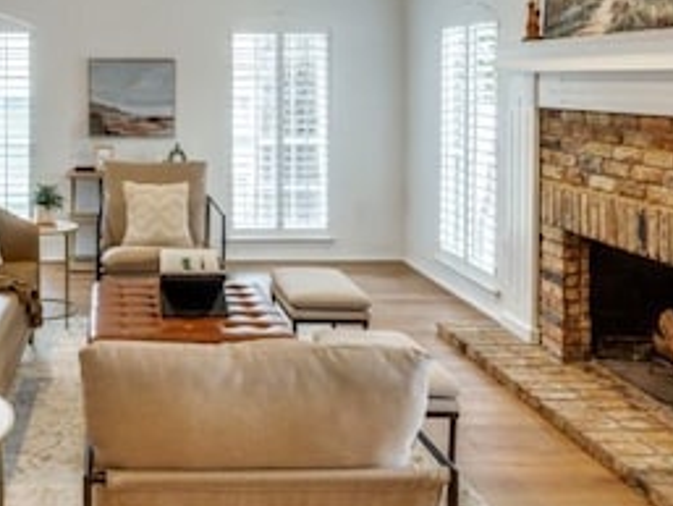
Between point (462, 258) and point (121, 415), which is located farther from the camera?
point (462, 258)

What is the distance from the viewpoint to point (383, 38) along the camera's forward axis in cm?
760

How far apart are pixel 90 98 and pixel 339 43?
2303mm

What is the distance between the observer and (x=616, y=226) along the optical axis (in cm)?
470

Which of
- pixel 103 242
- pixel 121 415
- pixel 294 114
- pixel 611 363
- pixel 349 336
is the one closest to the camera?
pixel 121 415

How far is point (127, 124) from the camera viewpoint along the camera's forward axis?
23.3 feet

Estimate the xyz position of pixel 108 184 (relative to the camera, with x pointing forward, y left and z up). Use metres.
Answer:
(6.15, 1.73, 0.50)

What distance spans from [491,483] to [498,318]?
230cm

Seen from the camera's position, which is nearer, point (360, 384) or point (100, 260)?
point (360, 384)

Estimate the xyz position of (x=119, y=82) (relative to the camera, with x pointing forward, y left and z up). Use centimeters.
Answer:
(703, 190, 149)

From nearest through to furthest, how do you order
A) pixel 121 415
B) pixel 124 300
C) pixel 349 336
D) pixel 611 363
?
pixel 121 415 < pixel 349 336 < pixel 124 300 < pixel 611 363

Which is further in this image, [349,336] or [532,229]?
[532,229]

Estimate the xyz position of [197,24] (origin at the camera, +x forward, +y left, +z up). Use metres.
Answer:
(7.15, 1.22, 2.02)

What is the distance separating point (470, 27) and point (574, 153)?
171 cm

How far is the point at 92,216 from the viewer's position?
278 inches

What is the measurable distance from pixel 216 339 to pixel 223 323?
277 millimetres

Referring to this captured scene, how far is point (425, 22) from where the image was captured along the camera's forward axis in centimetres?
717

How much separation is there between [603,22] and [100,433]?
12.0 ft

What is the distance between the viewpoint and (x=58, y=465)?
360cm

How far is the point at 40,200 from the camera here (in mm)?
5666

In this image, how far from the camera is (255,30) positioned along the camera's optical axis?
288 inches

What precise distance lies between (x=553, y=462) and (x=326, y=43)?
444 cm

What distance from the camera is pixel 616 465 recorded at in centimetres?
404
